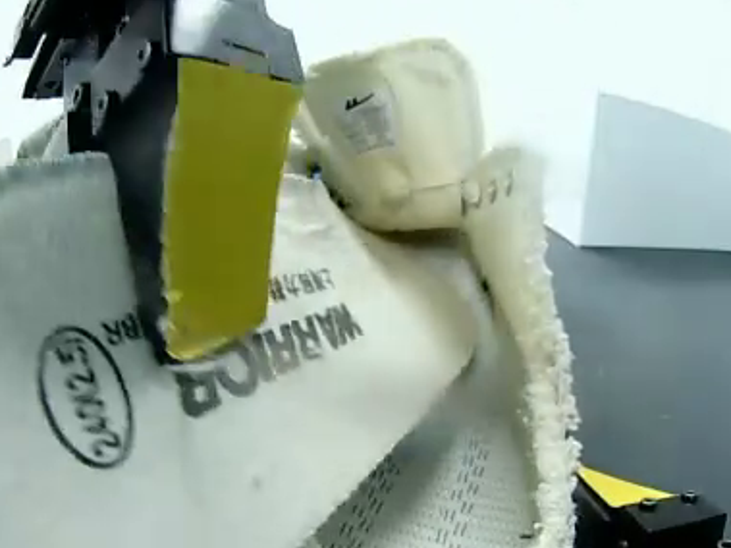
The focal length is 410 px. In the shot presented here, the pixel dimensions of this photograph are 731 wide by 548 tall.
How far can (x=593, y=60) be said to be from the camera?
131.3 centimetres

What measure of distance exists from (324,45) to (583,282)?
1.421 metres

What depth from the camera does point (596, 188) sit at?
1.001 ft

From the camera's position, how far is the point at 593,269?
0.279 meters

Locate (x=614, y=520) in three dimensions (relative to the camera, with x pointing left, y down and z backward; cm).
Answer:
(-5.4, 5.4, -6.6)

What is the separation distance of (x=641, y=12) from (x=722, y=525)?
6.464ft

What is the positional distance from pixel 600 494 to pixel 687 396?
11.1cm

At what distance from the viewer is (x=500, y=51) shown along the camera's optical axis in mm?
1331

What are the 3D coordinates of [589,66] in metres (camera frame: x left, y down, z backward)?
(-0.851, -0.887, -1.326)

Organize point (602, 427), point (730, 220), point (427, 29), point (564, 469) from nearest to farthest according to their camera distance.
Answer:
point (564, 469) < point (602, 427) < point (730, 220) < point (427, 29)

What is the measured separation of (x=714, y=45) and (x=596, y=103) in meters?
1.975

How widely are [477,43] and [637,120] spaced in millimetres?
1292

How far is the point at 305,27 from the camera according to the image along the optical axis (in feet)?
4.311

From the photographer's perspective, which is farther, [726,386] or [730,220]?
[730,220]

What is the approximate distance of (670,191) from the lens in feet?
1.006

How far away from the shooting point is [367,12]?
1.288 meters

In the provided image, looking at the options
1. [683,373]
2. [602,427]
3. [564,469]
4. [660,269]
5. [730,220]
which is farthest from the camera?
[730,220]

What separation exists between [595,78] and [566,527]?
178.3 centimetres

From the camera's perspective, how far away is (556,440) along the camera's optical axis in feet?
0.222

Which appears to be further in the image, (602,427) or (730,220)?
(730,220)

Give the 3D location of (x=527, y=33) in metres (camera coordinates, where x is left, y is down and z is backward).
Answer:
(-0.568, -0.956, -1.292)

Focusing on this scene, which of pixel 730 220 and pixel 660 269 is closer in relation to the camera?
pixel 660 269

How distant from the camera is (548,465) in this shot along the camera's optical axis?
6.4 centimetres
